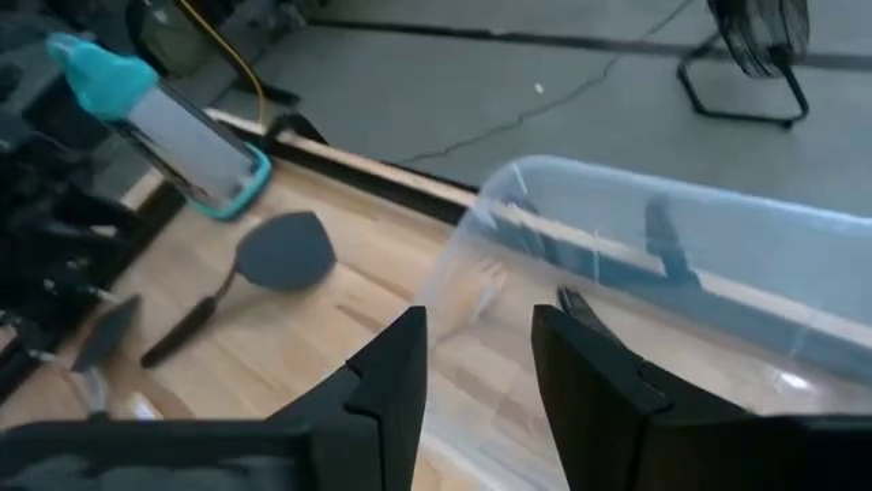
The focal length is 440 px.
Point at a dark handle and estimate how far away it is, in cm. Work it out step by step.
Position in the image: (188, 326)
Edges: (145, 367), (216, 299)
Size in pixels = sqrt((216 - 145)**2 + (367 - 299)**2) = 98 px
Real size ~ 12.4 cm
Depth = focal length * real size / size in pixels = 440 * 12.4 / 98 = 55.7 cm
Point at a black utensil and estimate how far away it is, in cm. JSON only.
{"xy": [286, 257], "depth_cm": 52.7}
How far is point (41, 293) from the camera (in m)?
0.622
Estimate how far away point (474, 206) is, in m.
0.292
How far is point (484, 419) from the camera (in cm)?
36.5
